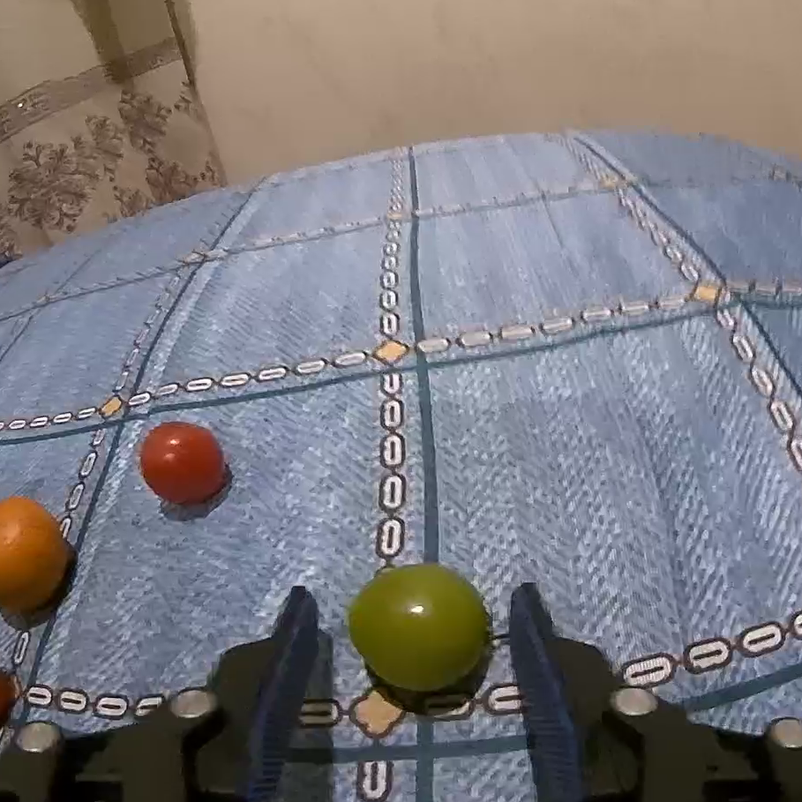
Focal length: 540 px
### For a two-finger grasp, how wide is the green fruit @ column 420, row 628?
1: 2.8 cm
2: 5.5 cm
1: 2.8 cm

### Which is farther from the spot the photo was taken from, the green fruit @ column 420, row 628 or the orange @ column 18, row 553?
1: the green fruit
2: the orange
2: the orange

### how far between the orange @ column 18, row 553 and the blue checked cloth @ column 646, row 378
1: 30.2 cm
2: 21.2 cm
2: 21.2 cm

